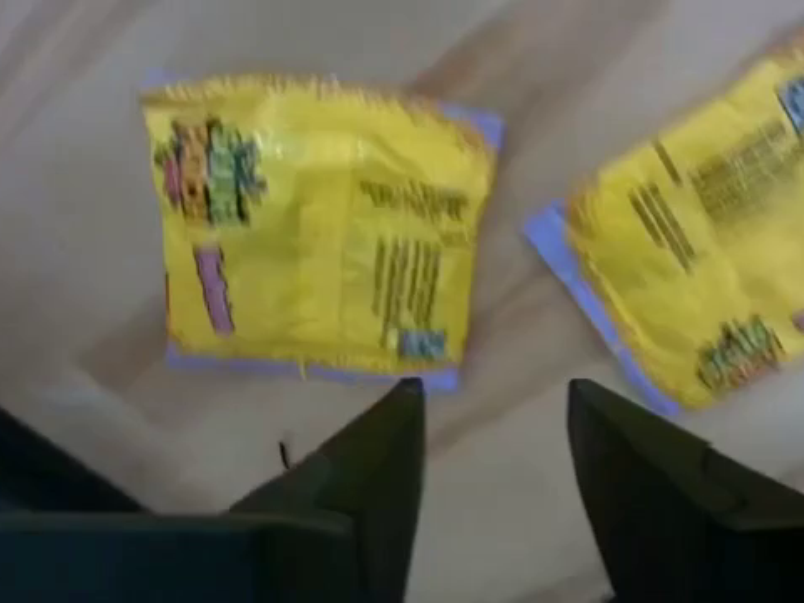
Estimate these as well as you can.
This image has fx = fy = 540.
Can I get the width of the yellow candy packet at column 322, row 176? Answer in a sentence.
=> To fit around the yellow candy packet at column 322, row 176, the fingers should spread 7.4 cm.
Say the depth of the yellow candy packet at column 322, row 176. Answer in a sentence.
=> The distance between the lens and the yellow candy packet at column 322, row 176 is 12.3 cm.
